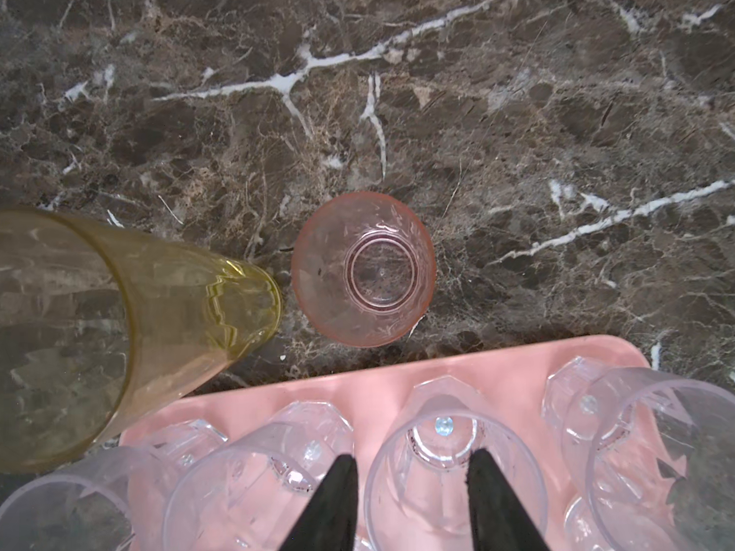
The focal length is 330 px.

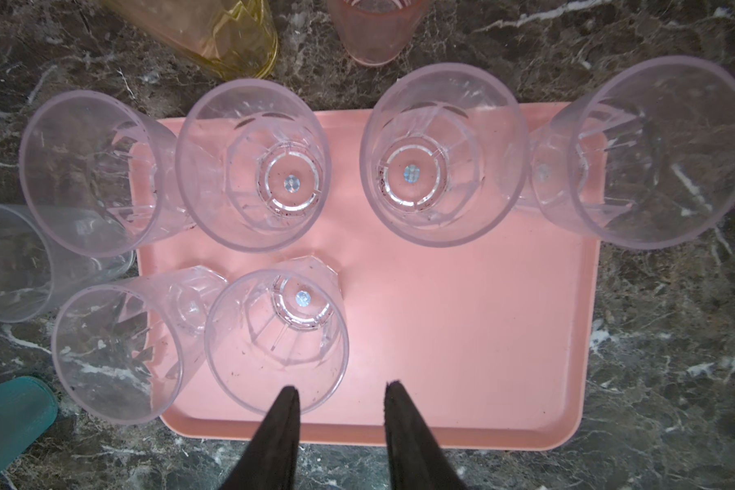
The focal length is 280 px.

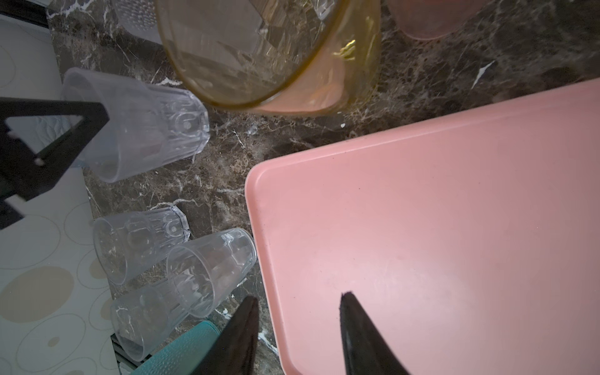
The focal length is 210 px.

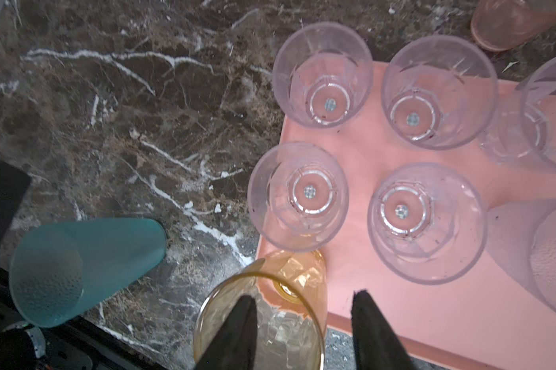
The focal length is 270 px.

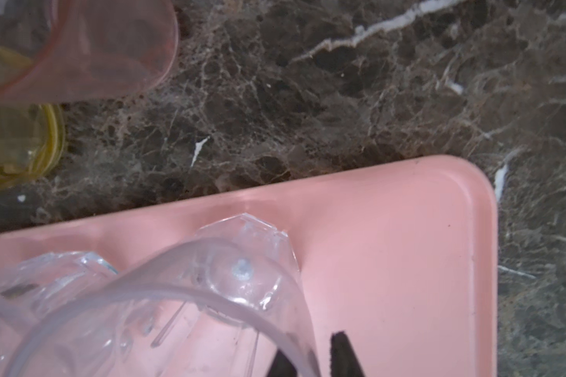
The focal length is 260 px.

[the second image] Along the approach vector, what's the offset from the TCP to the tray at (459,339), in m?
About 0.118 m.
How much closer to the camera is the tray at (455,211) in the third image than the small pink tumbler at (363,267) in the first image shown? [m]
0.082 m.
